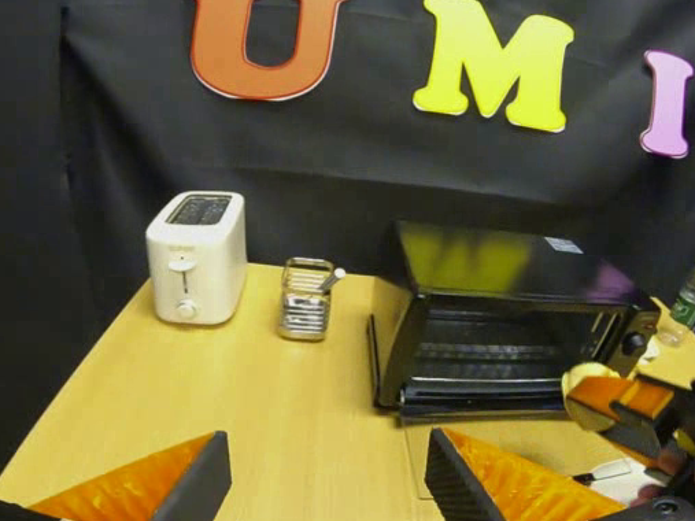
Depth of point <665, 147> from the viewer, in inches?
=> ~31.5 inches
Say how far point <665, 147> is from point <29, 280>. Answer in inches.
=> ~55.5 inches
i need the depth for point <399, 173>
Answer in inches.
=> ~33.2 inches
